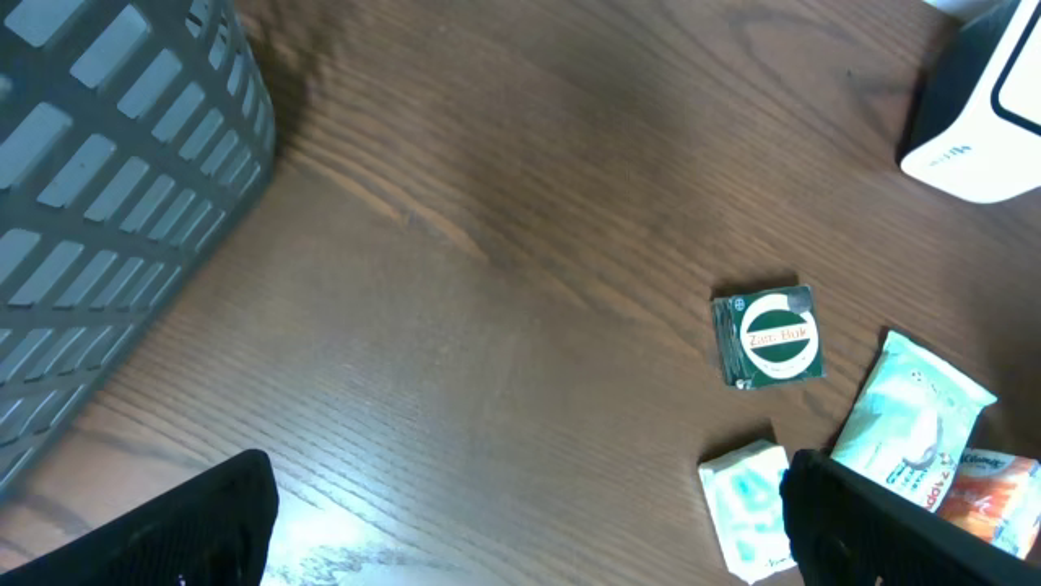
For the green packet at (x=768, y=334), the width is six centimetres.
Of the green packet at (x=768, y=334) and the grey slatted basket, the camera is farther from the green packet.
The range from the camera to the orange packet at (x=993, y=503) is thirty-four centimetres.
